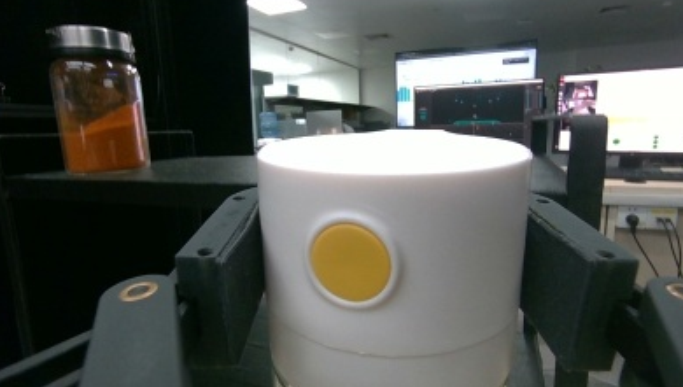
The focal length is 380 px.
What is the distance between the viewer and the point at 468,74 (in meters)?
4.290

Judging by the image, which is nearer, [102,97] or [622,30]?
[102,97]

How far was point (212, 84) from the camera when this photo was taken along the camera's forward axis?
1414 mm

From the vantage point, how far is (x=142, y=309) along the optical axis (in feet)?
0.225

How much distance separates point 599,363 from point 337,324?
5.2 cm

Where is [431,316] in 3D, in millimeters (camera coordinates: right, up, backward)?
(17, -23, -72)

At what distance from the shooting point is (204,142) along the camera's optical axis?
1.452 meters

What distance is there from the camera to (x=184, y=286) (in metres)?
0.075

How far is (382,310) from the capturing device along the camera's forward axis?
0.236 ft

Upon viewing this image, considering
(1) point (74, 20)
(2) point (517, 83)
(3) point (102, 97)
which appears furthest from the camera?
(2) point (517, 83)

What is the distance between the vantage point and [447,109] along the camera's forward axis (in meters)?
2.102

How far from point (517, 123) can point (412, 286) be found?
218.2cm

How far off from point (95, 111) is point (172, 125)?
120.7 centimetres

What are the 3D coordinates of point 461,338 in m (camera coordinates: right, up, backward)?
(0.023, -0.028, -0.074)

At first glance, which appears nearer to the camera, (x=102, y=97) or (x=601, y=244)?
(x=601, y=244)

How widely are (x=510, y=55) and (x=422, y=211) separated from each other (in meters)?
4.745

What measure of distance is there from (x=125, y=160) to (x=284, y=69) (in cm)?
550.1

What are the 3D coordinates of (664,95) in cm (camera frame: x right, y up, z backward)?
(142.2, 43.2, -162.4)

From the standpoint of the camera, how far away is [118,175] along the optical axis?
0.264m

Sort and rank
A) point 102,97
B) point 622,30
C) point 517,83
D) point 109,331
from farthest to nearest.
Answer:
1. point 622,30
2. point 517,83
3. point 102,97
4. point 109,331

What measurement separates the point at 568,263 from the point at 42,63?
1.452 meters

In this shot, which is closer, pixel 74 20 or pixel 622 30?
pixel 74 20

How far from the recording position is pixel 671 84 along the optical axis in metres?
1.609
